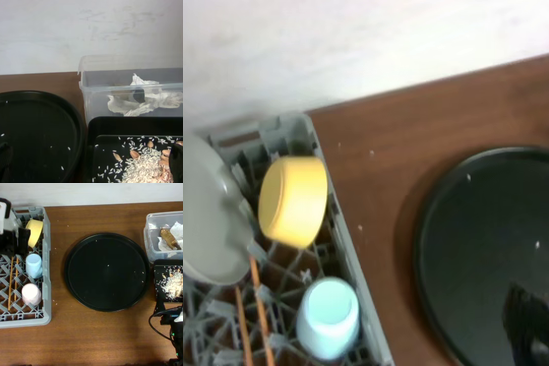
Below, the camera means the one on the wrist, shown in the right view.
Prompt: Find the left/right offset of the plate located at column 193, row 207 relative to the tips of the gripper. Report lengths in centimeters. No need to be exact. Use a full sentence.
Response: The lateral offset of the plate located at column 193, row 207 from the gripper fingertips is 18 centimetres left.

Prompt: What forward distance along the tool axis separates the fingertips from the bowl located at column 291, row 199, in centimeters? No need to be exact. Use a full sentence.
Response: In the gripper's forward direction, the gap from the tips to the bowl located at column 291, row 199 measures 25 centimetres.

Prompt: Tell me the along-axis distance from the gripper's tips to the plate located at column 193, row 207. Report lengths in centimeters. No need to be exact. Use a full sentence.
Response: In the pointing direction, the distance still to close between the jaws and the plate located at column 193, row 207 is 26 centimetres.

